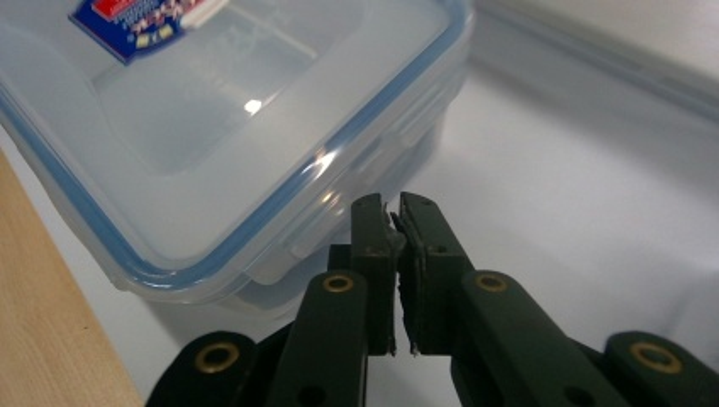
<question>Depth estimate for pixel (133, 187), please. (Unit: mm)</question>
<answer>104 millimeters.</answer>
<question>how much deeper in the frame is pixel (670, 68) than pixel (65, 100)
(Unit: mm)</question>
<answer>37 millimeters.</answer>
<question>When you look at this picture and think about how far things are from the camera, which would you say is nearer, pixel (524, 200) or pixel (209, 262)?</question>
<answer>Pixel (209, 262).</answer>
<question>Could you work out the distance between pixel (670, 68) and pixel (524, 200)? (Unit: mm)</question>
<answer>86 millimeters.</answer>
